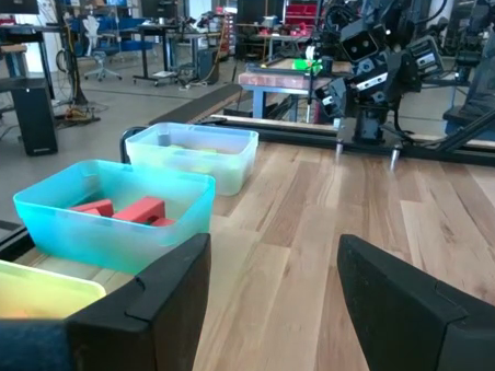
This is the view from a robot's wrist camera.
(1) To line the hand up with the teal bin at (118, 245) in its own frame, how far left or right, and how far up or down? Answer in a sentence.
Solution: Move the gripper 13.4 centimetres to the left and 10.9 centimetres down.
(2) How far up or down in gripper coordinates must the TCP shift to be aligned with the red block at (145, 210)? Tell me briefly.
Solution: The gripper should go 10.7 centimetres down.
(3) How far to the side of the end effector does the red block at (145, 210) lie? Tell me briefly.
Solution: 13.1 centimetres to the left, approximately.
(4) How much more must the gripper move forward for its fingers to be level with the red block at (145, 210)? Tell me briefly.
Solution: 28.1 centimetres.
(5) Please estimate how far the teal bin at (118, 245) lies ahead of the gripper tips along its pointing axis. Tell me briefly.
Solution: 20.2 centimetres ahead.
